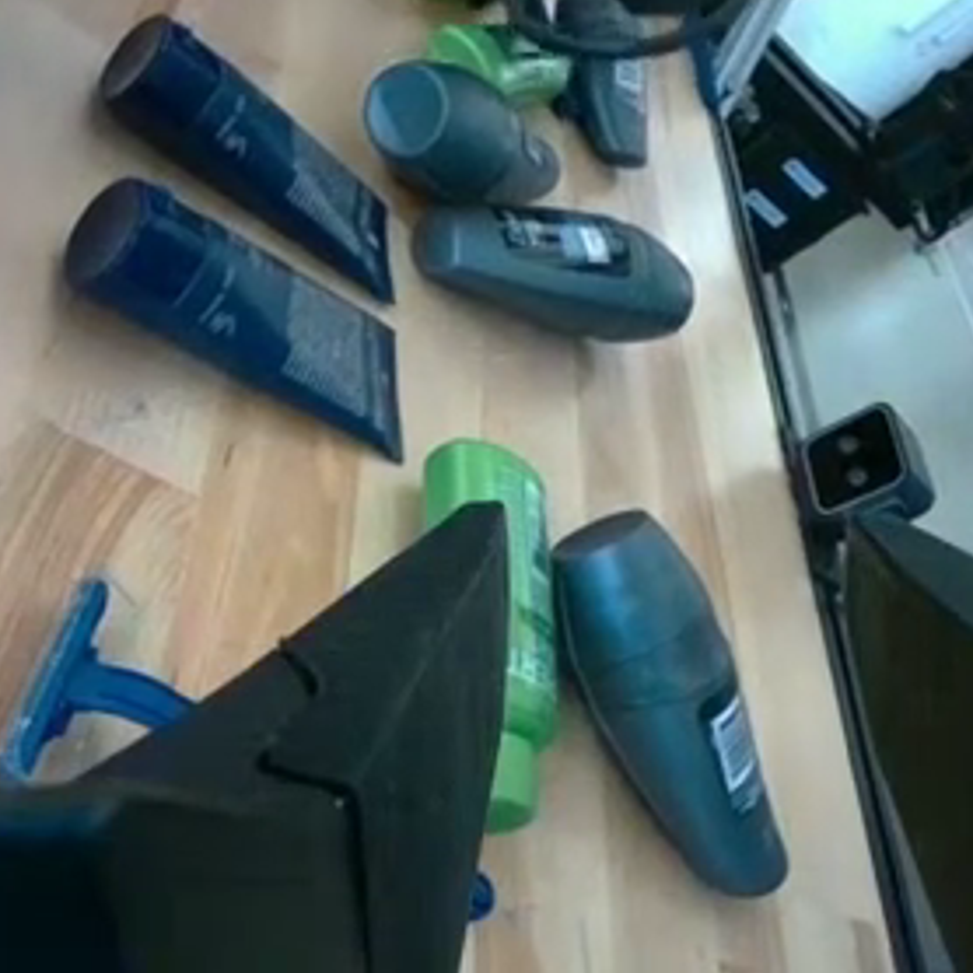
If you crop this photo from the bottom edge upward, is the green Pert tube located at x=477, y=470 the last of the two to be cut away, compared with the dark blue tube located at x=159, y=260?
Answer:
No
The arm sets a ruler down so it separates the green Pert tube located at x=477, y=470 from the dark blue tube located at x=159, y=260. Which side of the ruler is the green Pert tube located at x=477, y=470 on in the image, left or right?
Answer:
Right
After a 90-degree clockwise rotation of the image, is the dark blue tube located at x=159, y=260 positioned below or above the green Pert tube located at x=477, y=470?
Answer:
Above
